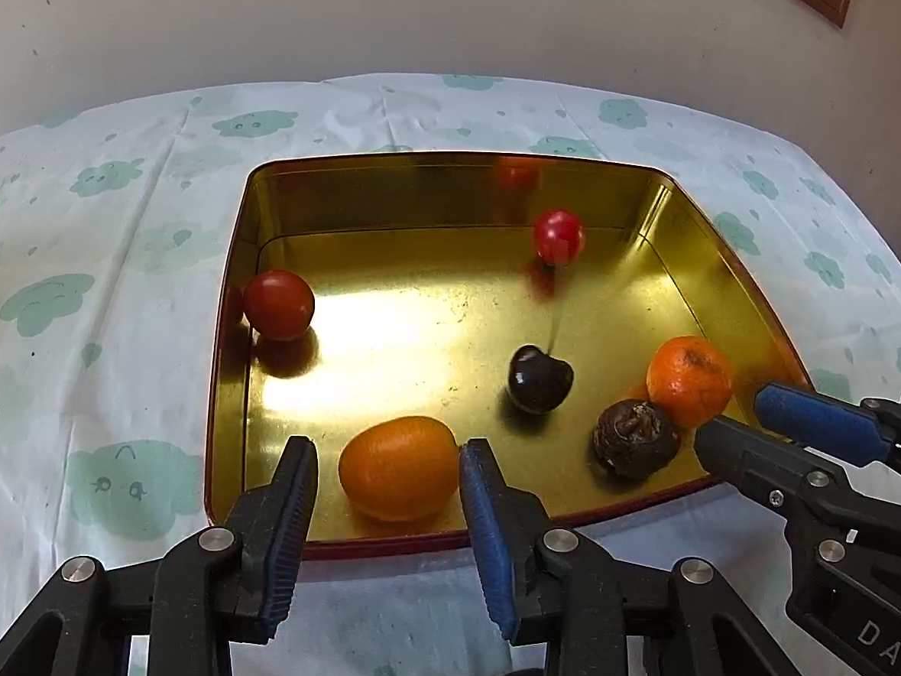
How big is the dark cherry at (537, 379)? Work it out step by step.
Physical span: about 2.4 cm
Opposite edges: (521, 410), (550, 355)
Span in pixels = sqrt((550 - 521)^2 + (410 - 355)^2) = 62 px
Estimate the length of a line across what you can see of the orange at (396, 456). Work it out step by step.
Physical span: about 3.4 cm
Opposite edges: (385, 422), (417, 519)
Span in pixels = sqrt((417 - 385)^2 + (519 - 422)^2) = 102 px
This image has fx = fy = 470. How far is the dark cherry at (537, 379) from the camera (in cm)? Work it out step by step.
Depth = focal length * physical span / span in pixels = 470 * 2.4 / 62 = 18.2 cm
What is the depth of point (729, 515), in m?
0.15
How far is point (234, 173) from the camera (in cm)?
29.3
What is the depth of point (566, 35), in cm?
47.3
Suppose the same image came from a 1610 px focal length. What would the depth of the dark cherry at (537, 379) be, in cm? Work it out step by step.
Depth = focal length * physical span / span in pixels = 1610 * 2.4 / 62 = 62.3 cm
